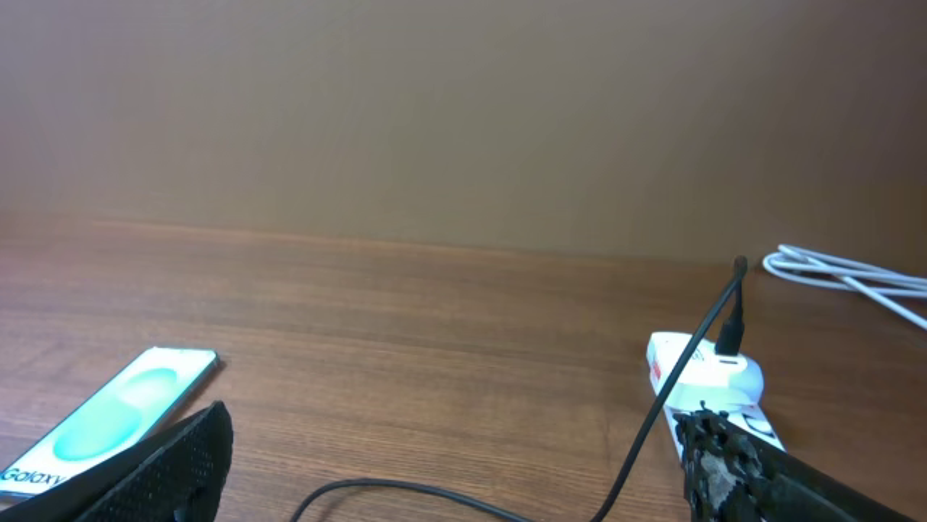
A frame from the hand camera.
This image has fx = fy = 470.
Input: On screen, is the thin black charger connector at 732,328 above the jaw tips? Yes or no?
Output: yes
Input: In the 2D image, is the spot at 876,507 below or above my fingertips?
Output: below
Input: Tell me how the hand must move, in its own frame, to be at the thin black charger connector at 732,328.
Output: 19.0cm right, 10.8cm down, 20.7cm forward
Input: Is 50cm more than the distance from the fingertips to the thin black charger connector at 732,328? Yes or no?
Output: yes
